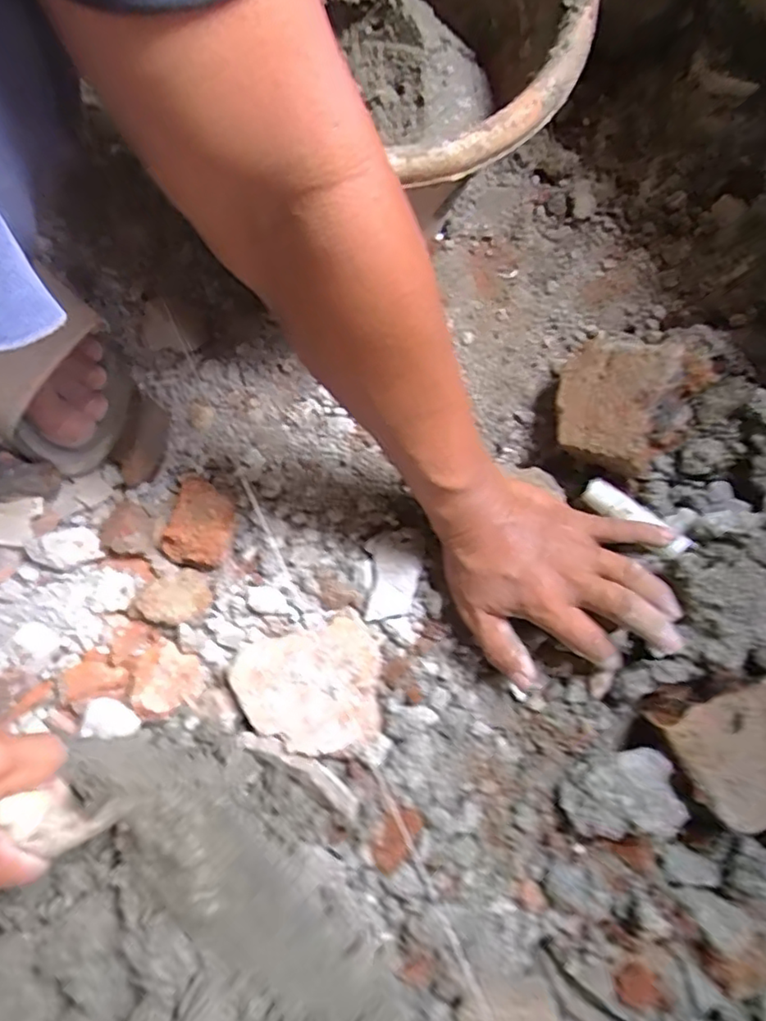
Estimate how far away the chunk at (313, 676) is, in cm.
38.9
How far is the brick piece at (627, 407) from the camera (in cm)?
41.4
